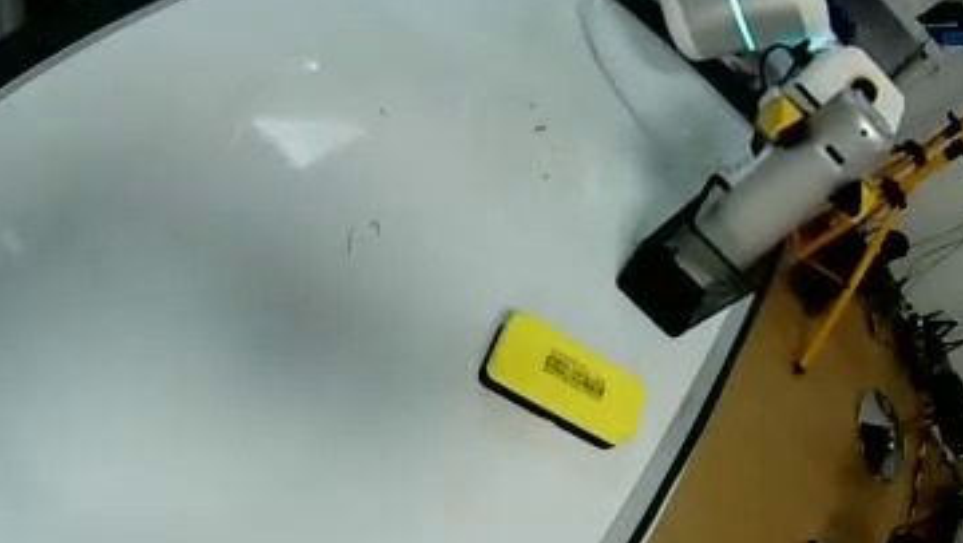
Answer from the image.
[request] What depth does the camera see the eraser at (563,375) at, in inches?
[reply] 14.3 in
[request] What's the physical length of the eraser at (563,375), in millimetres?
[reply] 117 mm
